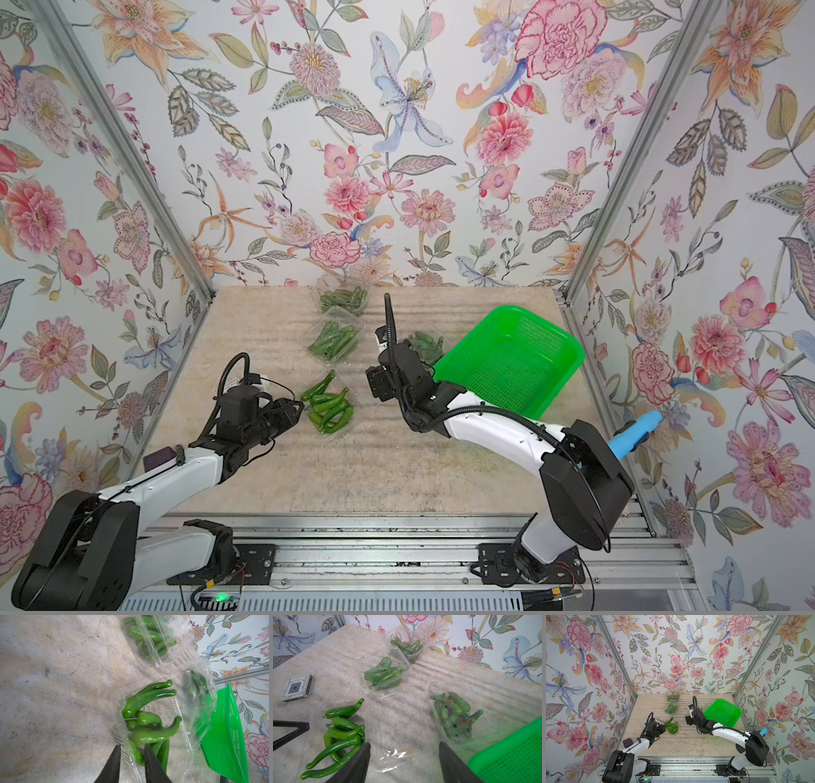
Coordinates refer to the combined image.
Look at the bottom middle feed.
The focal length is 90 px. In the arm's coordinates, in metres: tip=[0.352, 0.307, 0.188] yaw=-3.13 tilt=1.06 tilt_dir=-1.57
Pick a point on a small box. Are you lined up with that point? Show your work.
Small box: pixel (297, 687)
Going straight down, the gripper lands at: (403, 758)
Offset right in the picture ≈ -0.348 m
Offset up in the picture ≈ 0.176 m
Picture right, in the arm's axes = (cos(yaw), sin(yaw)) = (cos(-3.13), sin(-3.13)) = (-1.000, -0.012)
Picture up, in the arm's axes = (-sin(yaw), cos(yaw)) = (0.012, -1.000)
Move = offset right × picture right + offset up × picture up = -0.348 × (-1.000, -0.012) + 0.176 × (0.012, -1.000) = (0.350, -0.172) m
Goal = tip + move = (0.352, 0.307) + (0.350, -0.172) = (0.702, 0.135) m
Length of the move = √(0.350² + (-0.172)²) = 0.390 m
Lined up (within 0.02 m)? 0.390 ≥ 0.02, so no
